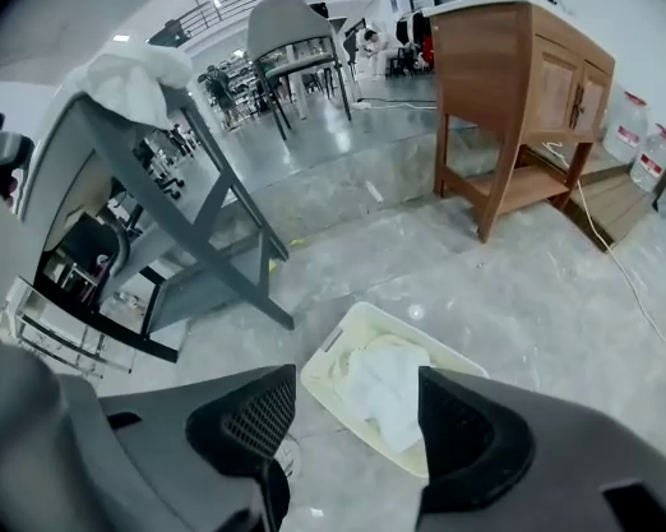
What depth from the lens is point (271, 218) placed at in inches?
32.39

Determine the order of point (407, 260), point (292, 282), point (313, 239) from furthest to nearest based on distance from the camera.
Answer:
1. point (313, 239)
2. point (292, 282)
3. point (407, 260)

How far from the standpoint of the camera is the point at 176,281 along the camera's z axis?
2.521 feet

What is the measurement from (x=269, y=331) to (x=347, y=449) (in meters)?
0.466

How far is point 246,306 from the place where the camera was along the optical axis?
78.3 cm

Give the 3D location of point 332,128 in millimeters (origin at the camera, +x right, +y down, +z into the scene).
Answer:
(-17, -821, 1013)

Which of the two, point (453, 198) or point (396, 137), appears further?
point (453, 198)

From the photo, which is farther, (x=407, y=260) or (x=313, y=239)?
(x=313, y=239)

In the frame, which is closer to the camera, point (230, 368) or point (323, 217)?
point (230, 368)

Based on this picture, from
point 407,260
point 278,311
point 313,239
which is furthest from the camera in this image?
point 313,239

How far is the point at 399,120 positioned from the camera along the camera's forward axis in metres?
0.837

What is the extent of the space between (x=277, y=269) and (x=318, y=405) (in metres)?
0.580

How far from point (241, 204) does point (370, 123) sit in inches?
31.91

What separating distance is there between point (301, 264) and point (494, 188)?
2.556 ft

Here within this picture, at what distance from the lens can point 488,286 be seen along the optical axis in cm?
52.6

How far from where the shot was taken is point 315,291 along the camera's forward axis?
28.73 inches

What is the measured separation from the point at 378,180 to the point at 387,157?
0.349 ft

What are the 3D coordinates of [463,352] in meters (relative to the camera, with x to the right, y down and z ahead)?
(0.371, 0.249, 0.446)

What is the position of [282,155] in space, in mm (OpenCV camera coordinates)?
(-272, -583, 930)

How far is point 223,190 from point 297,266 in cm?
43.3

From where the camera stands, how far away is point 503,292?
0.495 metres

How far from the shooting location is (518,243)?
568 mm

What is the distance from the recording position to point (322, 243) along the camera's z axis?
0.883 meters
